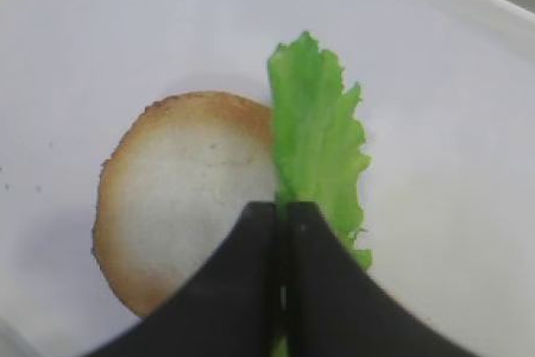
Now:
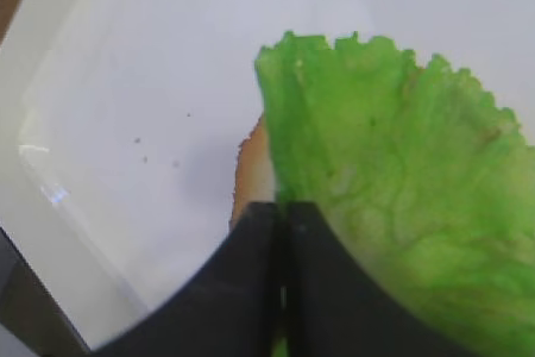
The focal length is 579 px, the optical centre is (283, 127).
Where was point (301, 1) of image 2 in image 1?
[155, 49]
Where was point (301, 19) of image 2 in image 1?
[155, 63]
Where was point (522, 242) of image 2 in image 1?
hidden
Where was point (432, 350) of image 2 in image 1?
on the gripper
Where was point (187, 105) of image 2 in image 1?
[49, 136]
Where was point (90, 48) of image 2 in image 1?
out of view
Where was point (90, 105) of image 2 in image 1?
out of view
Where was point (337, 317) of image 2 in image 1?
on the gripper
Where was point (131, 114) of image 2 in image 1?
out of view
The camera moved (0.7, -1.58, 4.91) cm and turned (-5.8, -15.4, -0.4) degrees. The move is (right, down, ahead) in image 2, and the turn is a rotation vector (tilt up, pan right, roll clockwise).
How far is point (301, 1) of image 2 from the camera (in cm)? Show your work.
Match in image 1: (155, 49)
Lens distortion: small
Without the rotation = (155, 49) rotated by (5.8, 15.4, 0.4) degrees = (313, -10)
Shift in x = 313 − 301 = 12 px
Pixels from centre = 313 − 283 = 30 px
Depth = (focal length × move right − pixels from centre × move ahead) / shift = (579 × 0.7 − 30 × 4.91) / 12 = (405.3 − 147.3) / 12 = 258 / 12 = 21.5 cm
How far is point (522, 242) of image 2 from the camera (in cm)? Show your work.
Match in image 1: hidden, so can't triangulate
Depth ≈ 15.7 cm
